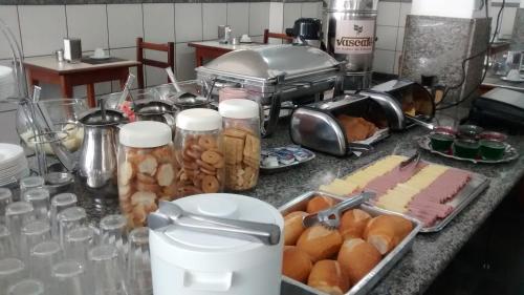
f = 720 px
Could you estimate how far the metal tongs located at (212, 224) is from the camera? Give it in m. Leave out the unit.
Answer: 1.34
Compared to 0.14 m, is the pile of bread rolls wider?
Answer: Yes.
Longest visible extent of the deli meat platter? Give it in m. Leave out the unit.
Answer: 0.43
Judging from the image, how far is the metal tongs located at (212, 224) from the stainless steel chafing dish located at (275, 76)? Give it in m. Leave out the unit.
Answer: 1.01
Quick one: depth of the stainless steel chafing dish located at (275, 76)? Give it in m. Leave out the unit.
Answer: 2.27
